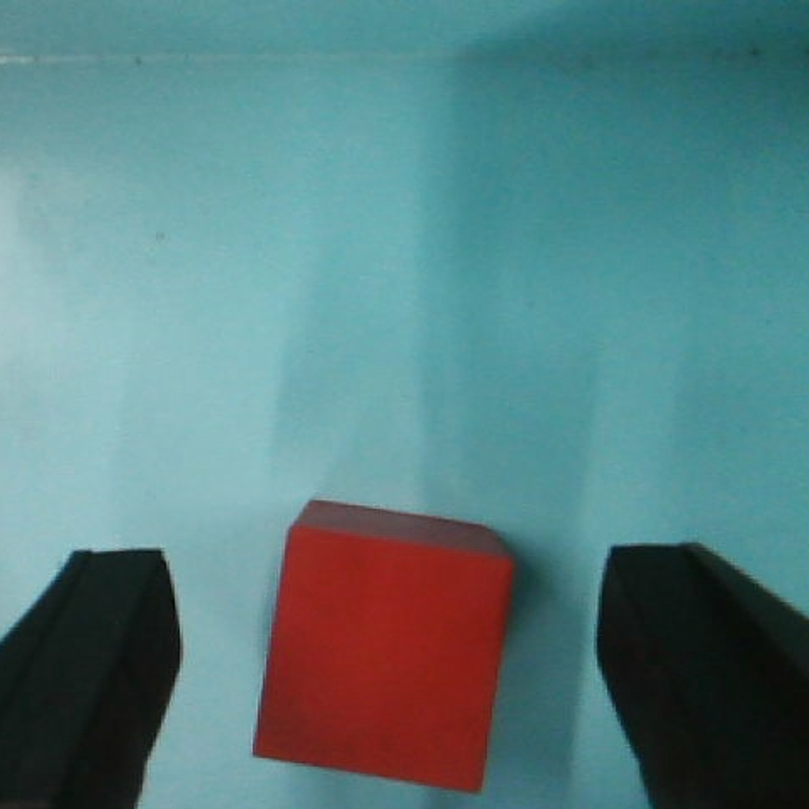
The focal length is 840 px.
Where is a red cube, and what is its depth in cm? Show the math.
Location: (387, 655)
Endpoints: (365, 774), (407, 515)
Size in pixels = sqrt((407 - 365)^2 + (774 - 515)^2) = 262 px
Real size: about 4.5 cm
Distance = focal length * real size / size in pixels = 840 * 4.5 / 262 = 14.4 cm
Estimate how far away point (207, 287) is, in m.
0.175
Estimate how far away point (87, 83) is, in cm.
17.5
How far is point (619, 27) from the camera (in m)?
0.162
